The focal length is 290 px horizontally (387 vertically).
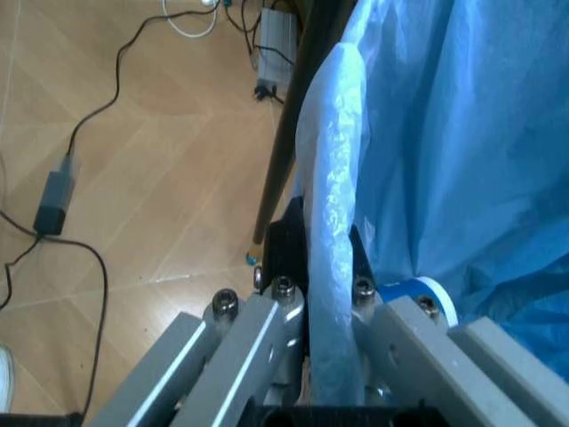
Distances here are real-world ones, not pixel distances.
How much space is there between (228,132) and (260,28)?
33.6 cm

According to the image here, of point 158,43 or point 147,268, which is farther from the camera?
point 158,43

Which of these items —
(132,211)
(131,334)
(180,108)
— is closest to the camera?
(131,334)

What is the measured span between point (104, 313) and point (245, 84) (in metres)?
0.683

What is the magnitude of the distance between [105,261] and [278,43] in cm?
76.7

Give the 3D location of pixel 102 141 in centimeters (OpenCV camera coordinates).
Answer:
(-54.3, -16.0, 85.5)

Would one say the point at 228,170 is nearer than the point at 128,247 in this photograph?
No

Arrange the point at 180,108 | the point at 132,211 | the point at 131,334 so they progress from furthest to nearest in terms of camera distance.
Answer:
the point at 180,108, the point at 132,211, the point at 131,334

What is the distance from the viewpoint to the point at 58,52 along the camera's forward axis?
0.916m

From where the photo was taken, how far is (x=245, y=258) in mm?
833

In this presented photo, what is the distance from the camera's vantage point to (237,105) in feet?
3.211

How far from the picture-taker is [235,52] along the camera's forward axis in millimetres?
1044

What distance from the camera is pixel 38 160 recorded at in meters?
0.805

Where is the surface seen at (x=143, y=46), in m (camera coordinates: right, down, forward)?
(-0.482, -0.429, 0.982)

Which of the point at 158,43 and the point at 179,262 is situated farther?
the point at 158,43

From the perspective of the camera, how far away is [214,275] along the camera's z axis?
2.631 ft

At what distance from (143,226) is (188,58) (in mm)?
479

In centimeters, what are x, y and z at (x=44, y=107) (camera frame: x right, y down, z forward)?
(-71.8, -23.9, 85.6)

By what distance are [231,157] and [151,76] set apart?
345 millimetres

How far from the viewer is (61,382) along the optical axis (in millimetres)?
666

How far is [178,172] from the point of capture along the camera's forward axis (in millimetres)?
871

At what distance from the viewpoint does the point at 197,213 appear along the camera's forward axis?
844 millimetres

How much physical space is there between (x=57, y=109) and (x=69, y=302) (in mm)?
453
